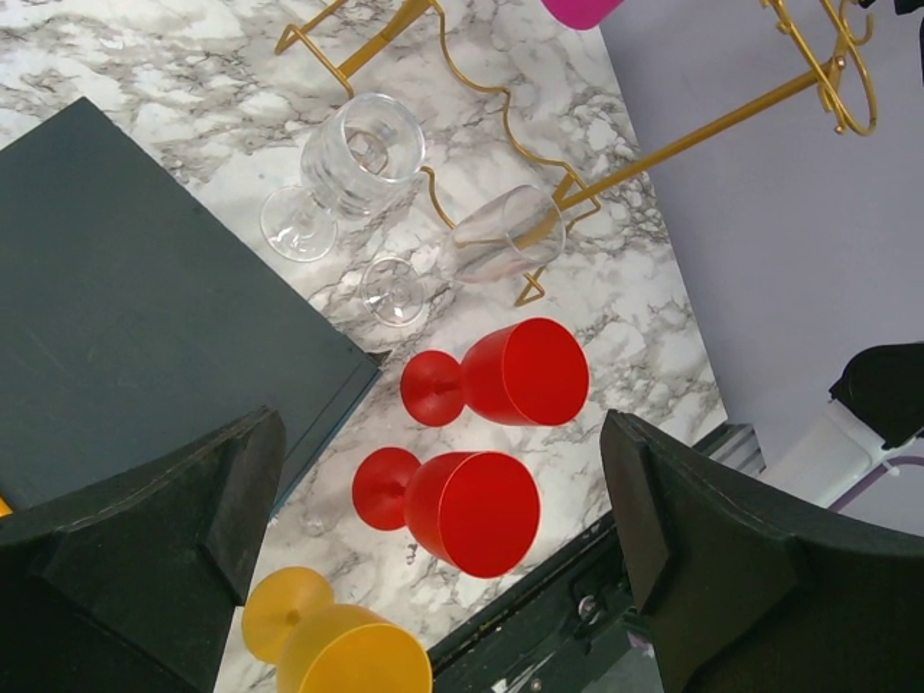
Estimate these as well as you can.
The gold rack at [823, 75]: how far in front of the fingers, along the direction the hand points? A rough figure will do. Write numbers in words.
two hundred seventy-eight millimetres
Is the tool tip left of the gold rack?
yep
